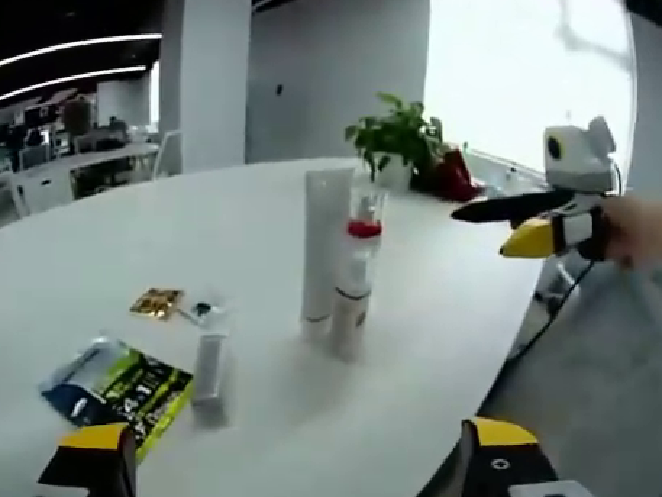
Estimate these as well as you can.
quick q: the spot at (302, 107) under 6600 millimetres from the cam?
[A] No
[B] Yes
[B]

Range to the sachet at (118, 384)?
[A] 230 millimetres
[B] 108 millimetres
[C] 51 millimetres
[A]

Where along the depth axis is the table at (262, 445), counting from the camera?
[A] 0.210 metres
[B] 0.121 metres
[A]

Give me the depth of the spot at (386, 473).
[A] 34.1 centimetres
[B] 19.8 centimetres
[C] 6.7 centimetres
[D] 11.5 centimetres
[B]

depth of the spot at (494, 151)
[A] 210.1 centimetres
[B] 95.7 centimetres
[A]

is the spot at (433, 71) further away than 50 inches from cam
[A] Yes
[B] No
[A]

